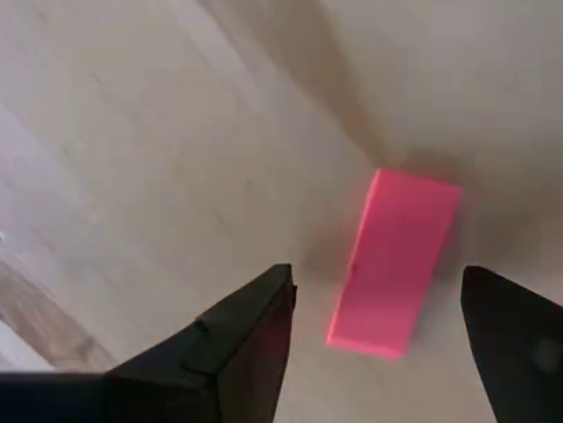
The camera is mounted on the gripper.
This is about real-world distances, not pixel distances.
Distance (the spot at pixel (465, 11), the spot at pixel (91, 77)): 3 in
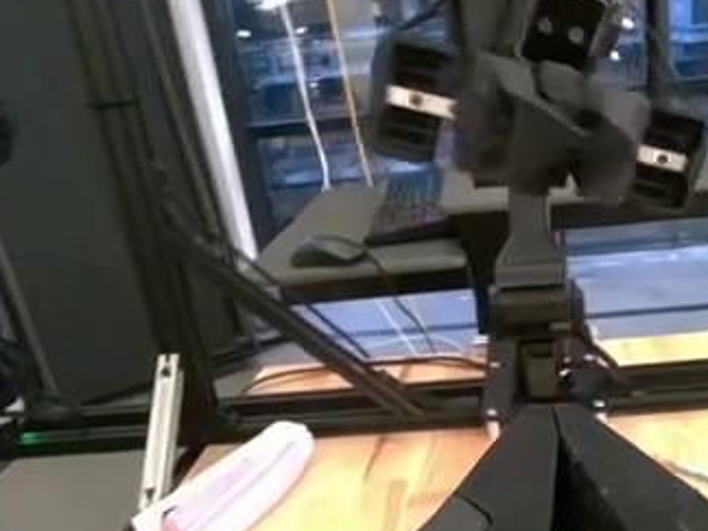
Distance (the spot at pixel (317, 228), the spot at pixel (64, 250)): 78 in
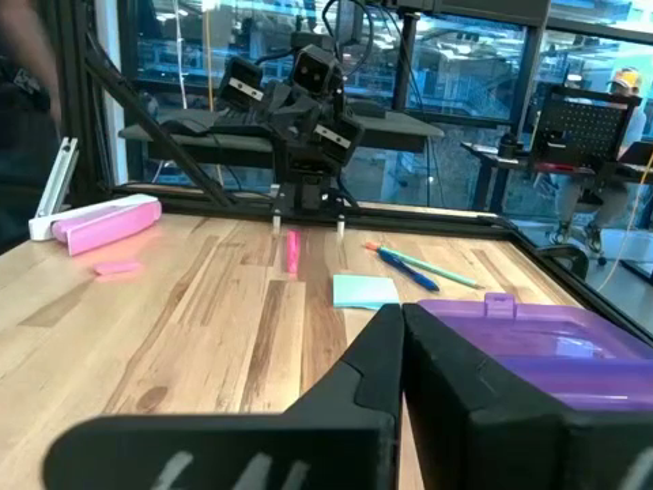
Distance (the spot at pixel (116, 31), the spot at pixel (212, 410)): 147 in
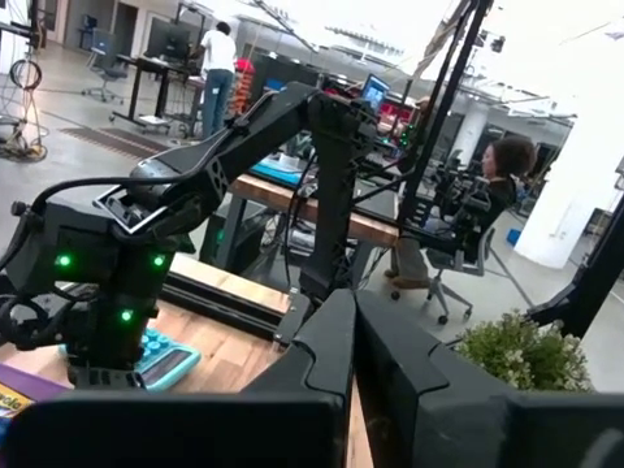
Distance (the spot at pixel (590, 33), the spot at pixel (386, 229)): 179 in
